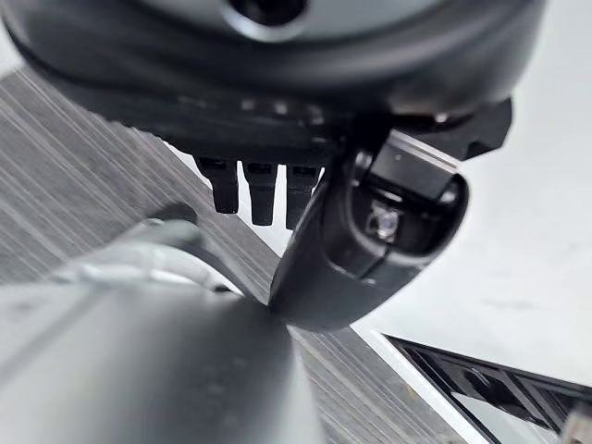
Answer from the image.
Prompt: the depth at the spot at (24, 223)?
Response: 510 mm

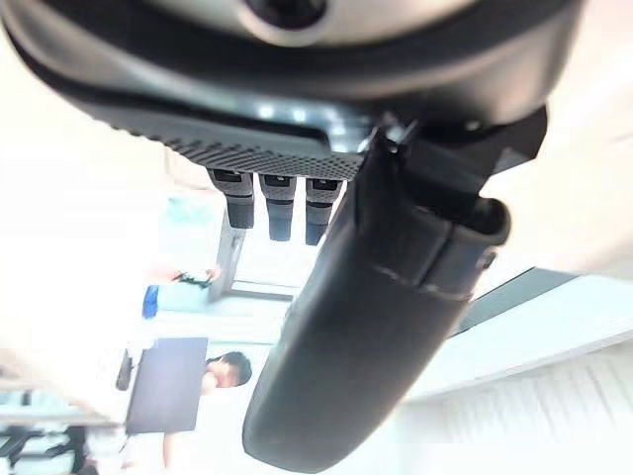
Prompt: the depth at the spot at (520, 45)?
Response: 46 mm

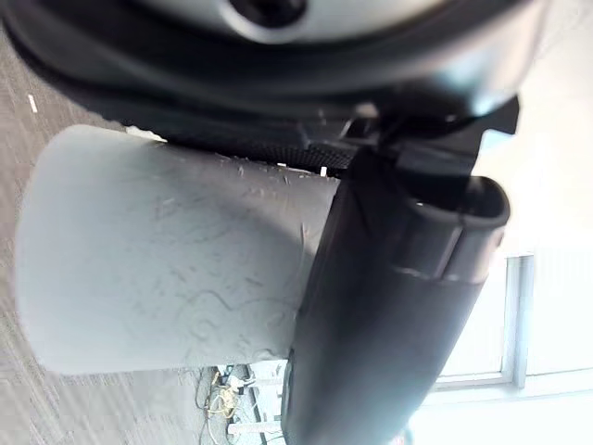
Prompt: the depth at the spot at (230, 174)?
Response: 84 mm

